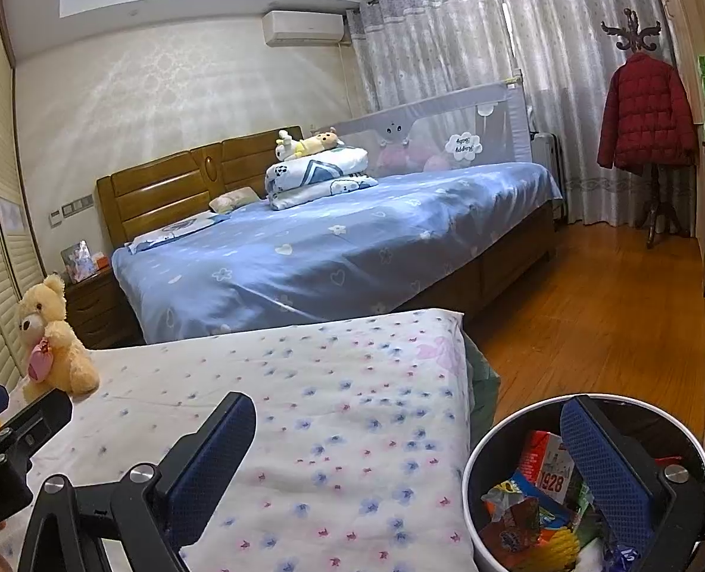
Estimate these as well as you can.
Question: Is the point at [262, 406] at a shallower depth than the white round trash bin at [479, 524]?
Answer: No.

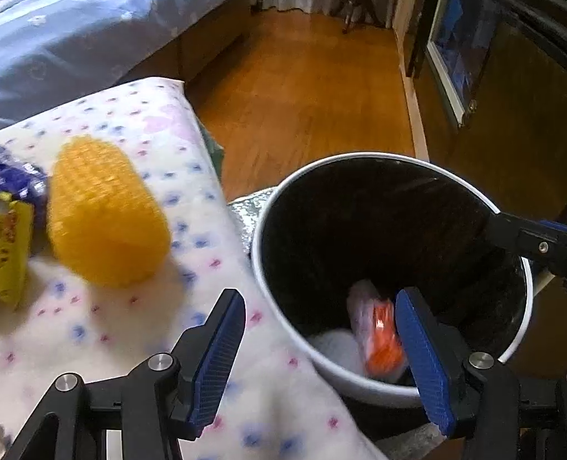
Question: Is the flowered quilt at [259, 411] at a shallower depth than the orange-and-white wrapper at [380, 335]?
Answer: Yes.

